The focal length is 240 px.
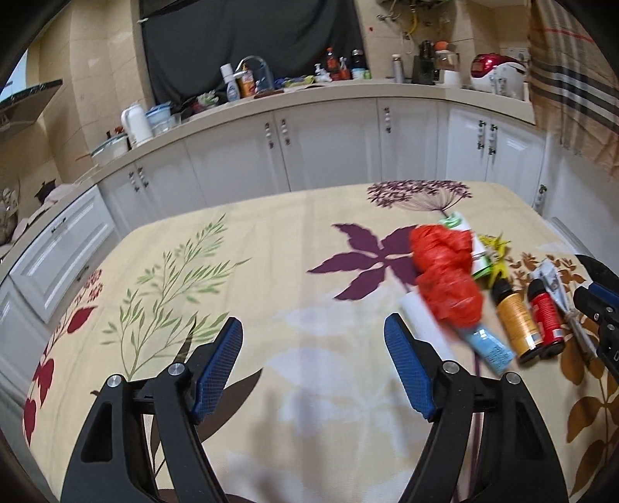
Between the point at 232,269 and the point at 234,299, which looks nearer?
the point at 234,299

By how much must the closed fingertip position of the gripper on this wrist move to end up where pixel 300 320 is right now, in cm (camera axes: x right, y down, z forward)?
(-1.0, 1.4, 5.7)

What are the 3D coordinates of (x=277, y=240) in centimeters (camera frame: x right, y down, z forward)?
(-4.1, -2.2, 27.8)

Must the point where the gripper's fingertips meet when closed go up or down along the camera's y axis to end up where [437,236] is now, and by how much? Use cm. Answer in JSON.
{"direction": "up", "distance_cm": 5.3}

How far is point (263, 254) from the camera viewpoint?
26.3 cm

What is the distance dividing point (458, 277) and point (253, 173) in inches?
41.06

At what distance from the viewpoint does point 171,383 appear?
62 millimetres

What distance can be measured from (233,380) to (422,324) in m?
0.144

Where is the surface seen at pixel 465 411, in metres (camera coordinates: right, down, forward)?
(0.045, 0.045, 0.049)

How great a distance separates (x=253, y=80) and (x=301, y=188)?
88.3 cm

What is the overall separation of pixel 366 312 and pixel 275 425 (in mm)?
109

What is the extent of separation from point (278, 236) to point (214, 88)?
5.151ft

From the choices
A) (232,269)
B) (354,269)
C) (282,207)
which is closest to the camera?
(354,269)

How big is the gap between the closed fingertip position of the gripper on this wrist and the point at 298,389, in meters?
0.054

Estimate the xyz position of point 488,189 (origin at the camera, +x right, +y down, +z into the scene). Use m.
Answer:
(0.294, -0.118, 0.303)

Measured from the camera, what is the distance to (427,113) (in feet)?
2.751

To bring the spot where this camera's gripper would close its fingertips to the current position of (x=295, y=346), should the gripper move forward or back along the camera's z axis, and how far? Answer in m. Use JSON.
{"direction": "forward", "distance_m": 0.039}

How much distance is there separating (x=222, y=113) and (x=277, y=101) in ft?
0.794

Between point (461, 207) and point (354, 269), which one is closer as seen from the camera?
point (354, 269)

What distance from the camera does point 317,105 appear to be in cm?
83.8

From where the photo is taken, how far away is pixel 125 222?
111.8cm

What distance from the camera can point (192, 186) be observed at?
103.9 cm

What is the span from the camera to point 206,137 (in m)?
0.896

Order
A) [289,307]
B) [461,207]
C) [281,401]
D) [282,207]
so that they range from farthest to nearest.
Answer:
[282,207] > [461,207] > [289,307] > [281,401]

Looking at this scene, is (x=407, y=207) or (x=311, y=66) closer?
(x=407, y=207)

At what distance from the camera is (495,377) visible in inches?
4.50

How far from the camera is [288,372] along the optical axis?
0.153 metres
